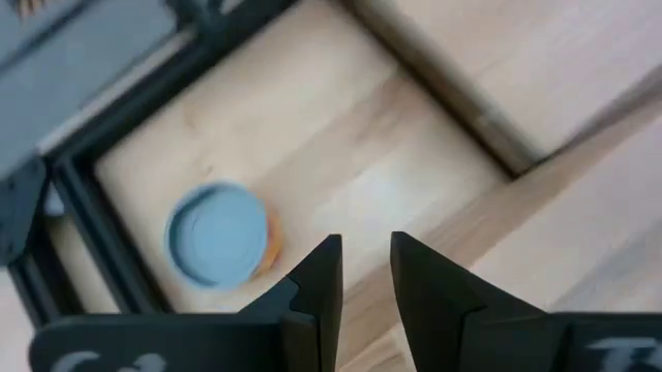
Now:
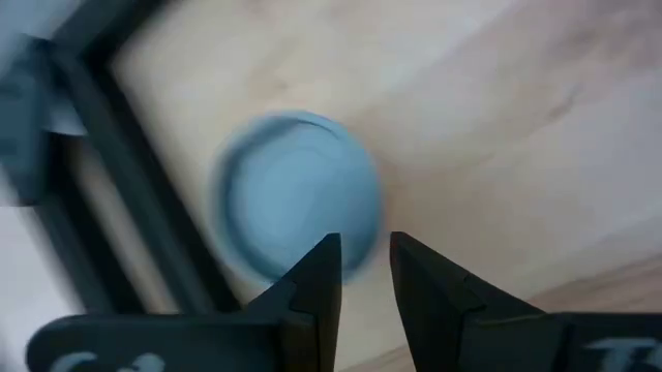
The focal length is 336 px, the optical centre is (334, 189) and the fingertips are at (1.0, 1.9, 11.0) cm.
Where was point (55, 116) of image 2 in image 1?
[46, 204]
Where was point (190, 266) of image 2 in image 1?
[145, 291]
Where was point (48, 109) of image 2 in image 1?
[41, 199]
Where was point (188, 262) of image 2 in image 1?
[143, 289]
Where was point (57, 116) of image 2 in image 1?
[47, 204]
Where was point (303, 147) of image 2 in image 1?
[224, 204]
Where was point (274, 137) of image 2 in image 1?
[205, 200]
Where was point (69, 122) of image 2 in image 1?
[56, 208]
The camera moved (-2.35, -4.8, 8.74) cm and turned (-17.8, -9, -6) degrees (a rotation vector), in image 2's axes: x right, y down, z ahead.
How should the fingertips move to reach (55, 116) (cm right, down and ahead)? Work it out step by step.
Match in image 1: (46, 204)
Lens distortion: small
Without the rotation = (46, 204) rotated by (17.8, 9, 6) degrees = (122, 76)
Disparity in x = 122 - 55 = 67 px
Pixels from centre = 122 - 334 = -212 px
Depth = (focal length * move right - pixels from centre * move ahead) / disparity = (336 * (-2.35) - (-212) * 8.74) / 67 = (-789.6 - (-1852.88)) / 67 = 1063.28 / 67 = 15.9 cm
Right of the camera ≈ -13.4 cm
Down from the camera ≈ -3.5 cm
Offset = (right, down, depth) - fingertips = (-13.4, -3.5, 15.9) - (1.0, 1.9, 11.0) = (-14.4, -5.4, 4.9) cm
Between the fingers? no
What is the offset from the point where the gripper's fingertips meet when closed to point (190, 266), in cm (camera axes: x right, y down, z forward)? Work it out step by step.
Match in image 1: (145, 291)
Lens distortion: small
Without the rotation = (145, 291) rotated by (17.8, 9, 6) degrees = (211, 165)
Disparity in y = 165 - 266 = -101 px
Pixels from centre = 165 - 189 = -24 px
Depth = (focal length * move down - pixels from centre * move ahead) / disparity = (336 * (-4.8) - (-24) * 8.74) / (-101) = (-1612.8 - (-209.76)) / (-101) = -1403.04 / (-101) = 13.9 cm
Right of the camera = (x - centre x) * depth / focal length = (190 - 334) * 13.9 / 336 = -6.0 cm
Down from the camera = (y - centre y) * depth / focal length = (266 - 189) * 13.9 / 336 = 3.2 cm
Offset = (right, down, depth) - fingertips = (-6.0, 3.2, 13.9) - (1.0, 1.9, 11.0) = (-7.0, 1.3, 2.9) cm
Between the fingers? no
